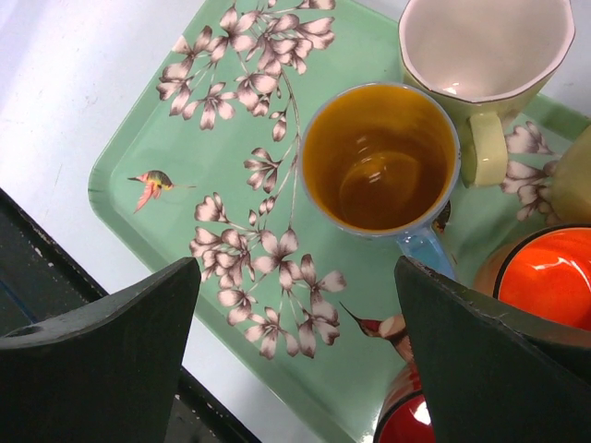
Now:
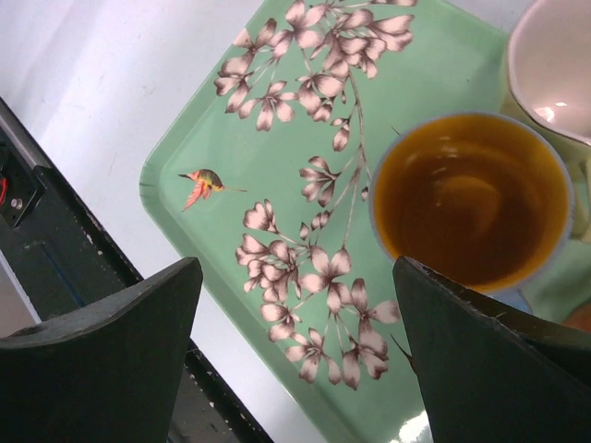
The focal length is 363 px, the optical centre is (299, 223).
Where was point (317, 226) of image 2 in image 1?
[264, 211]
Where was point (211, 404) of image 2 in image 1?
[177, 397]
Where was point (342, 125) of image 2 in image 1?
[279, 118]
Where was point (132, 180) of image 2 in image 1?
[80, 188]
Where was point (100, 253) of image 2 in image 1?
[50, 265]
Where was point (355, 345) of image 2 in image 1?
[308, 316]
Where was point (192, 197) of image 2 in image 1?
[143, 198]
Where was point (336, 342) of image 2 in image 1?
[291, 317]
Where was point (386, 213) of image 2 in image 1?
[316, 179]
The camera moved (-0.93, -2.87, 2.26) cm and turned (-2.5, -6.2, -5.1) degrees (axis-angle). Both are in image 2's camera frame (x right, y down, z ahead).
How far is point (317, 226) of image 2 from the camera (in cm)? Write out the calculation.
Same point in image 1: (264, 211)
Lens distortion: small
With the camera's turn undone = (264, 211) rotated by (2.5, 6.2, 5.1) degrees = (305, 194)
Shift in y = 194 − 226 = -32 px
Pixels from centre = 194 − 223 = -29 px
Depth = (focal length × move down − pixels from centre × move ahead) / shift = (363 × (-2.87) − (-29) × 2.26) / (-32) = (-1041.81 − (-65.54)) / (-32) = -976.27 / (-32) = 30.5 cm
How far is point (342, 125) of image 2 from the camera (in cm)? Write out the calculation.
Same point in image 1: (279, 118)
Lens distortion: small
With the camera's turn undone = (279, 118) rotated by (2.5, 6.2, 5.1) degrees = (329, 101)
Shift in y = 101 − 125 = -24 px
Pixels from centre = 101 − 223 = -122 px
Depth = (focal length × move down − pixels from centre × move ahead) / shift = (363 × (-2.87) − (-122) × 2.26) / (-24) = (-1041.81 − (-275.72)) / (-24) = -766.09 / (-24) = 31.9 cm
